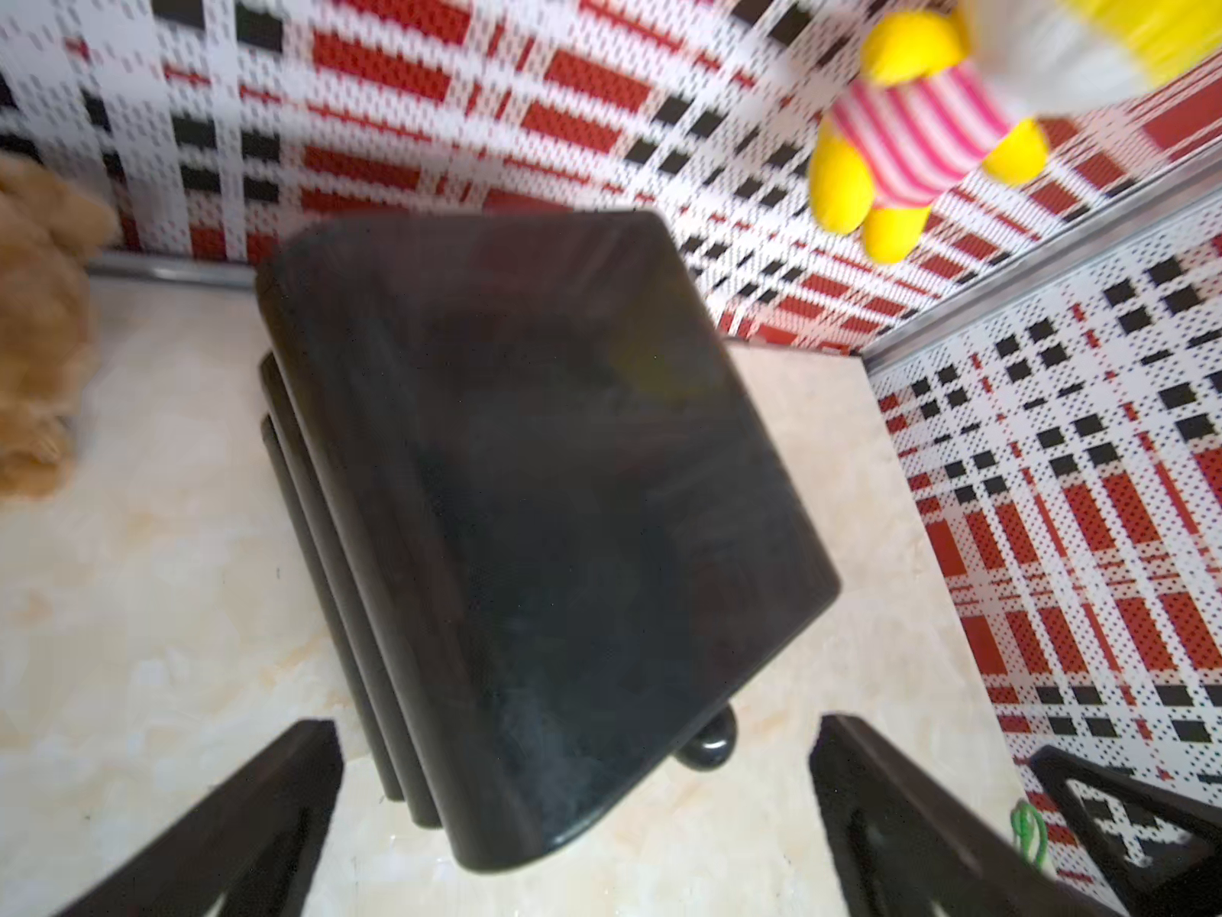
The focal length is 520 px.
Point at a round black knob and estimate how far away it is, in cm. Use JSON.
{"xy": [696, 759], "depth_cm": 19.2}
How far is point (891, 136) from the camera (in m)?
0.260
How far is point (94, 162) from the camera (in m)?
0.282
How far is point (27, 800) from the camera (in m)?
0.214
